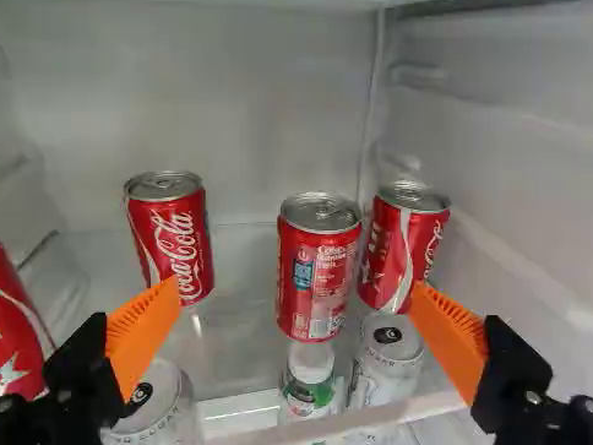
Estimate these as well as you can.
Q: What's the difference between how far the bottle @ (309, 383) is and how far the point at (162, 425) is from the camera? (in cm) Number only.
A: 5.5
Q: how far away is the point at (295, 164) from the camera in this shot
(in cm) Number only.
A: 37.6
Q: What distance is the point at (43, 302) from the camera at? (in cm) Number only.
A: 30.6
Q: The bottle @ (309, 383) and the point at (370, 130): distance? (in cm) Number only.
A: 28.9
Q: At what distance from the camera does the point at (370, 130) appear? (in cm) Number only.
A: 36.6
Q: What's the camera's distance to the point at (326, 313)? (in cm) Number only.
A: 20.7
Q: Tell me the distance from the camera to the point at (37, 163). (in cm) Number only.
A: 30.2
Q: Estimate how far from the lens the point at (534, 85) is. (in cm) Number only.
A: 17.5
